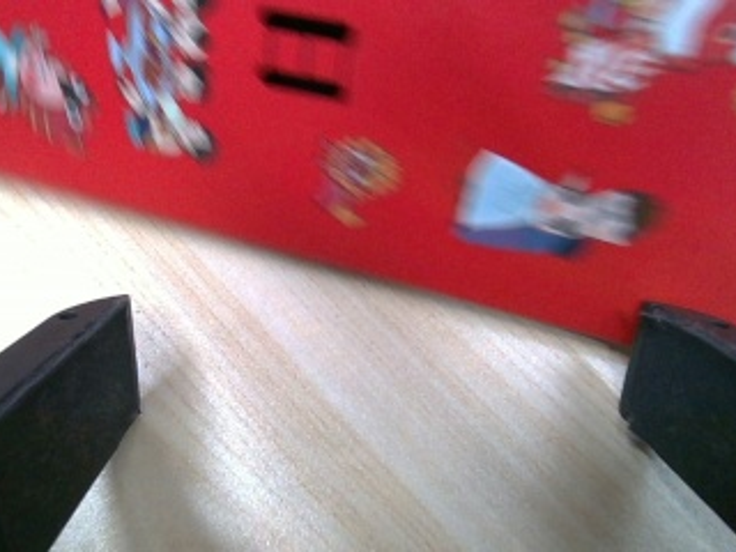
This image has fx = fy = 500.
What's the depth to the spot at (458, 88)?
Estimated at 9 centimetres.
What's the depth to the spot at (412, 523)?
Estimated at 9 centimetres.
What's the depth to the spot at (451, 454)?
Estimated at 9 centimetres.
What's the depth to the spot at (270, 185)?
Estimated at 10 centimetres.
